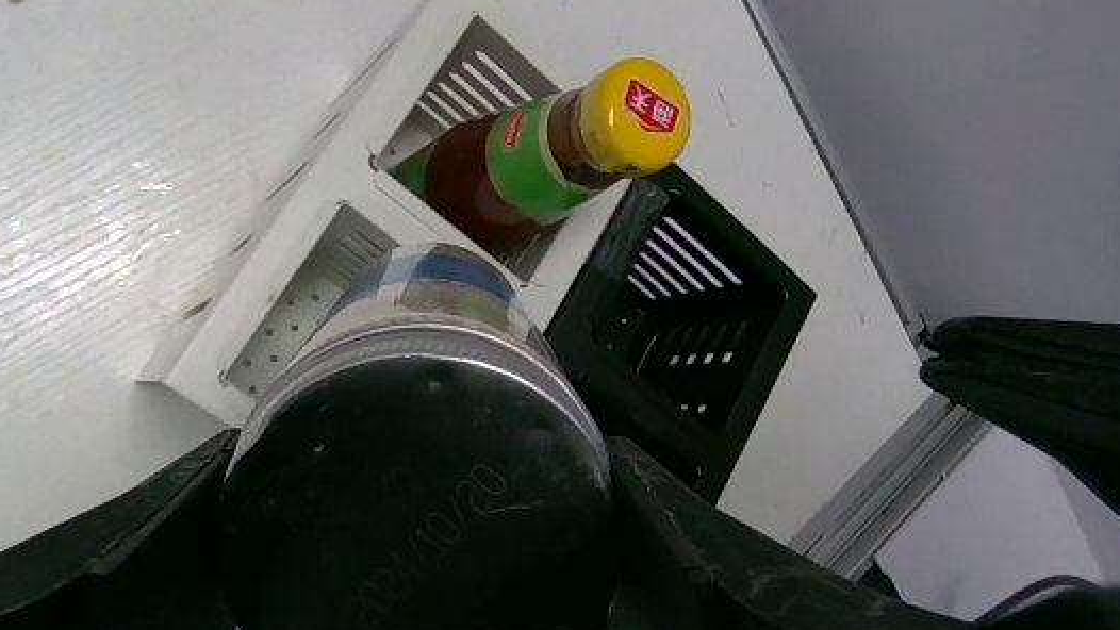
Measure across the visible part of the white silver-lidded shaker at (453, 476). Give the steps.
Physical size ≈ 5.8 cm
Opposite edges: (230, 608), (582, 401)
Size in the image = √((582 - 230)² + (608 - 401)²) = 408 px
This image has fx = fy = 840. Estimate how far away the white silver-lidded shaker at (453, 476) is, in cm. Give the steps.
Depth = focal length × physical size / size in the image = 840 × 5.8 / 408 = 11.9 cm
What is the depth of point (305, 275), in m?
0.389
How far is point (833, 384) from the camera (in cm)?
56.1
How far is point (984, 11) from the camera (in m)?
0.495
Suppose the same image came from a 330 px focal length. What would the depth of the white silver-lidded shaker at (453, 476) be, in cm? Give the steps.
Depth = focal length × physical size / size in the image = 330 × 5.8 / 408 = 4.7 cm
